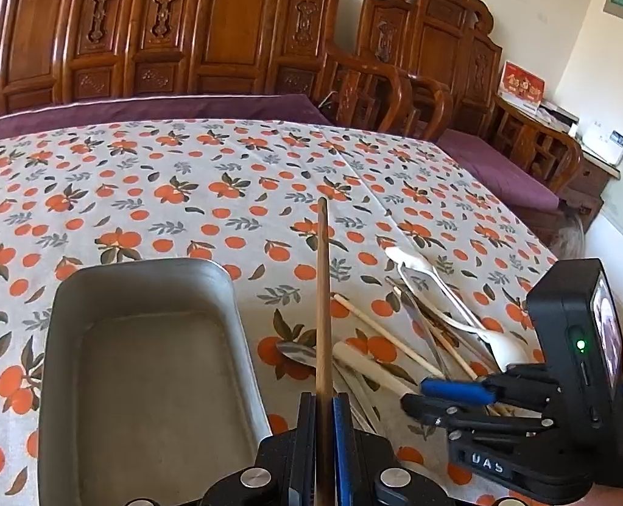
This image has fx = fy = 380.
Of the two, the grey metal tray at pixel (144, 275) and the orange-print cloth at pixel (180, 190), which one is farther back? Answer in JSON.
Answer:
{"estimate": "orange-print cloth"}
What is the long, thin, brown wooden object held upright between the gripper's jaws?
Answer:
A wooden chopstick or stick
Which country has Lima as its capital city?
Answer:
Peru
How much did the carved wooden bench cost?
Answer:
The photo can't show what the bench cost, so I can't tell.
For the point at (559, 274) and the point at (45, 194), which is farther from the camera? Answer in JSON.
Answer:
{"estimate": "point at (45, 194)"}
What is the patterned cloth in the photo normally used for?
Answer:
It is used to cover and protect a table.
